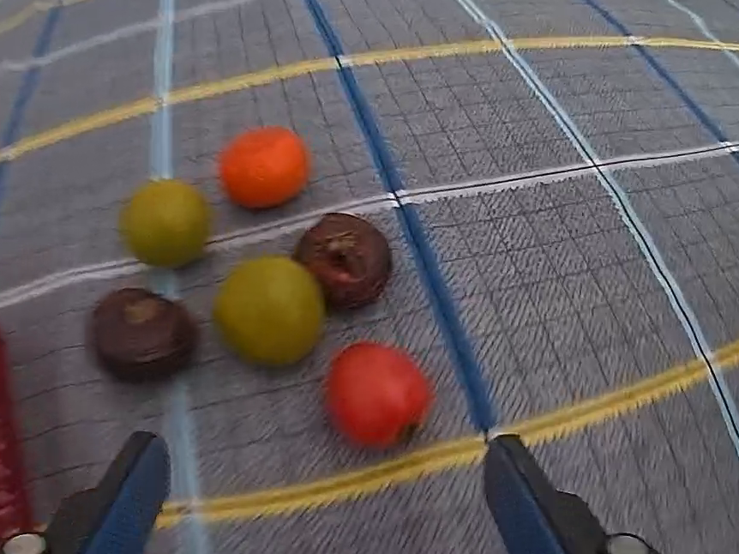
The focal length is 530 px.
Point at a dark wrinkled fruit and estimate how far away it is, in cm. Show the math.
Pixel: (343, 250)
Endpoints: (320, 219), (375, 299)
Apparent size = √((375 − 320)² + (299 − 219)²) = 97 px
Physical size ≈ 3.7 cm
Depth = focal length × physical size ÷ apparent size = 530 × 3.7 ÷ 97 = 20.2 cm
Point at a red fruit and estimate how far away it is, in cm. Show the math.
Pixel: (375, 386)
Endpoints: (325, 383), (428, 409)
Apparent size = √((428 − 325)² + (409 − 383)²) = 106 px
Physical size ≈ 3.2 cm
Depth = focal length × physical size ÷ apparent size = 530 × 3.2 ÷ 106 = 16.0 cm
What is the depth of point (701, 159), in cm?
22.9
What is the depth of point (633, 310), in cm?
18.8
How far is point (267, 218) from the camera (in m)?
0.22
